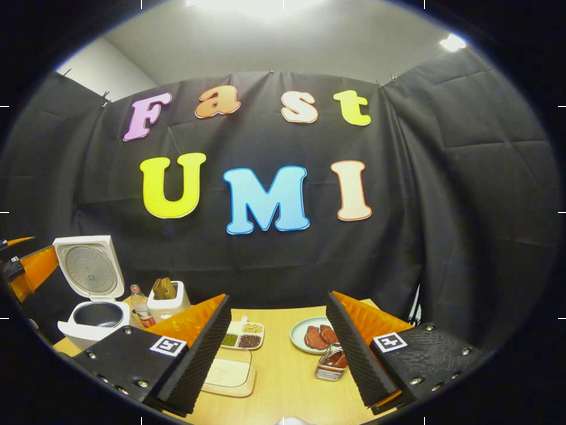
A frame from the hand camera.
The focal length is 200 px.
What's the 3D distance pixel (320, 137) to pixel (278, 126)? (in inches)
7.9
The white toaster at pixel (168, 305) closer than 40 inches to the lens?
Yep.
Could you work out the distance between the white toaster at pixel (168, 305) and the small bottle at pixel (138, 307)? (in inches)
4.7
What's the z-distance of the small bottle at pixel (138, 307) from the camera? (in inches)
15.6
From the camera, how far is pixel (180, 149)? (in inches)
28.4
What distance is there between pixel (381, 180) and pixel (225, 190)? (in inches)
28.8
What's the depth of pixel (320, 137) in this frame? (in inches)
32.2
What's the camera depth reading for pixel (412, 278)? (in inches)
28.7
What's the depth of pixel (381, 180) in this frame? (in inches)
33.4
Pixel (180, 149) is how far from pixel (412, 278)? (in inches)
50.7
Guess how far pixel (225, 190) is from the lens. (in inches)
29.5
